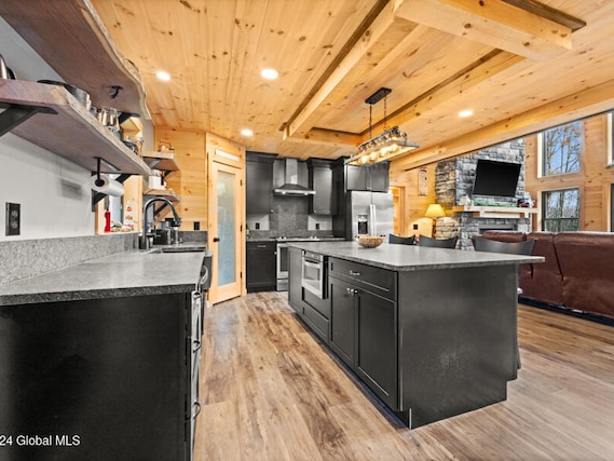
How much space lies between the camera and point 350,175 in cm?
568

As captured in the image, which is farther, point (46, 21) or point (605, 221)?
point (605, 221)

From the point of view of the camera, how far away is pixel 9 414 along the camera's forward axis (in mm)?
962

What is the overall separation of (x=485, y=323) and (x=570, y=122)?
324 centimetres

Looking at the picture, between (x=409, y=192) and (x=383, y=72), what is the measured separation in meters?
4.63

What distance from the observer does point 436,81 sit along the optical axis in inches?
117

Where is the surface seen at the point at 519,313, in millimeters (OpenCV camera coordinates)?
(2528, 987, 3594)

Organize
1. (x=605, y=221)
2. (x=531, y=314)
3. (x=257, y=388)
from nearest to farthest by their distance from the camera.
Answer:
(x=257, y=388) < (x=531, y=314) < (x=605, y=221)

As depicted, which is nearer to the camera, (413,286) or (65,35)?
(65,35)

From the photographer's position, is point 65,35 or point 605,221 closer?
point 65,35

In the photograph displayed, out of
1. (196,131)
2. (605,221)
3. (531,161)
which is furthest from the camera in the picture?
(531,161)

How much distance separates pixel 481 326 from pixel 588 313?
2740 mm

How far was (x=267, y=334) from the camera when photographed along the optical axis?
10.4 ft

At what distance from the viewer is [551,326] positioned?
3125 mm

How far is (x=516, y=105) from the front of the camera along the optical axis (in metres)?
3.40

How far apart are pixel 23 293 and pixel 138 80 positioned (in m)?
1.12

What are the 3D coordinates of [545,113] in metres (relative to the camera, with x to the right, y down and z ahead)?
(2.71, -1.32, 3.42)

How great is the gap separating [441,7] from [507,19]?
0.52 metres

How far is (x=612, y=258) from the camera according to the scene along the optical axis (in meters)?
3.00

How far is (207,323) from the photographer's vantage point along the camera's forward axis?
3.59 meters

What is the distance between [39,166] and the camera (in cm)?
149

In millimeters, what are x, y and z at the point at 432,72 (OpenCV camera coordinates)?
(1141, -1432, 2779)

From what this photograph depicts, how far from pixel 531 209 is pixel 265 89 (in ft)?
23.5
